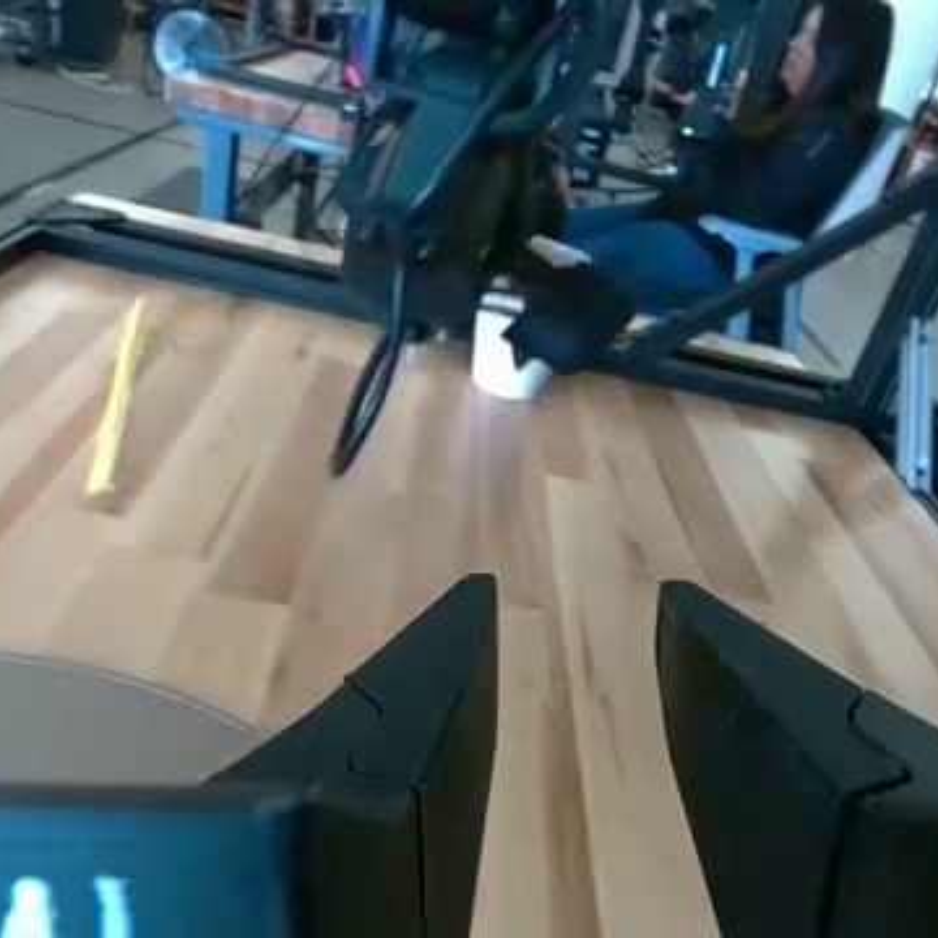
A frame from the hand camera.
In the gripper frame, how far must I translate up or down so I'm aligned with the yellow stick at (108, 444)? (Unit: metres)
0.090 down
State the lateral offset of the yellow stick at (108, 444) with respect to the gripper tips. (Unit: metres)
0.243 left
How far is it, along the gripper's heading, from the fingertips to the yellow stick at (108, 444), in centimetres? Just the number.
35.8
